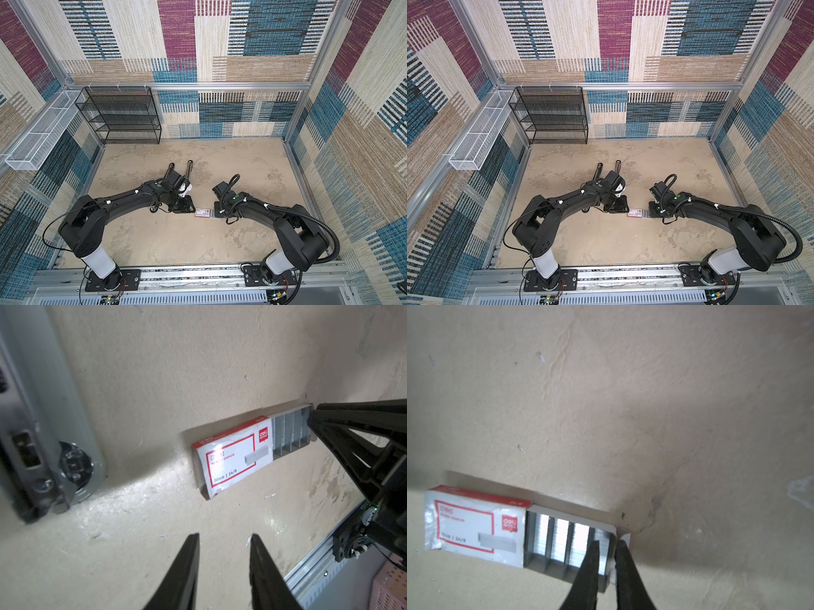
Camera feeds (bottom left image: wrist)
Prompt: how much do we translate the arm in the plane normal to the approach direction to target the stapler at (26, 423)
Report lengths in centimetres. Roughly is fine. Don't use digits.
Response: Left: six centimetres, up: six centimetres

